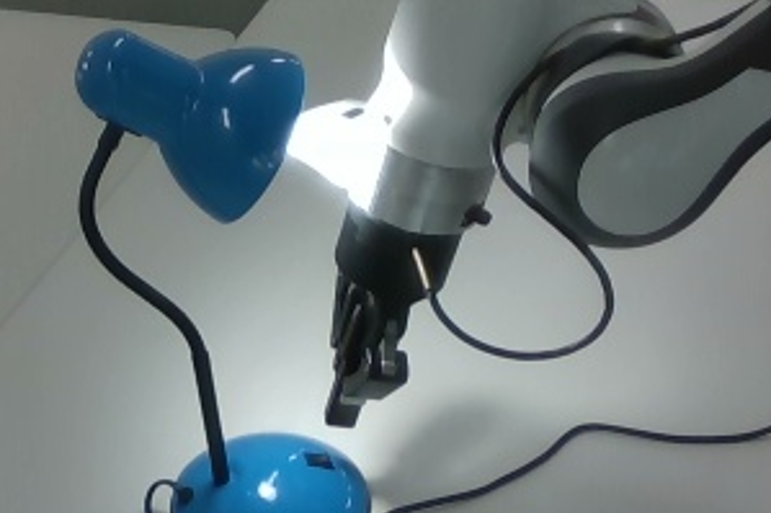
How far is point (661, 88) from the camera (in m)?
0.808
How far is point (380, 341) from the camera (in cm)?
99.6
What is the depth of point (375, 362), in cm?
100.1
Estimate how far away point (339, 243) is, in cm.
99.4
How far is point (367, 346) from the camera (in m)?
1.008
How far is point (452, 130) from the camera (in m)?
0.903
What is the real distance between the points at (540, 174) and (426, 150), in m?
0.086
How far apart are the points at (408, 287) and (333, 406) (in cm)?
12.7
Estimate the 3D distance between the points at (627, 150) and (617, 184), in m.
0.018
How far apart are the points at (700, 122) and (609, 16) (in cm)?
10.9
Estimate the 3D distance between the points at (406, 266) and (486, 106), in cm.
11.7
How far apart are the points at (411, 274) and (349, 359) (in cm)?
8.9
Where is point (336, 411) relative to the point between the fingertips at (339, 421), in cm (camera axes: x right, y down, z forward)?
-0.3, -0.7, -1.7
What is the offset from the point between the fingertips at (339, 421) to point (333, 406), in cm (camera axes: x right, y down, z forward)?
-0.5, -1.1, -1.8
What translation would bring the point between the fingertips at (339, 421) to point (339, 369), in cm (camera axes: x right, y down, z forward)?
-0.3, -3.5, -3.2
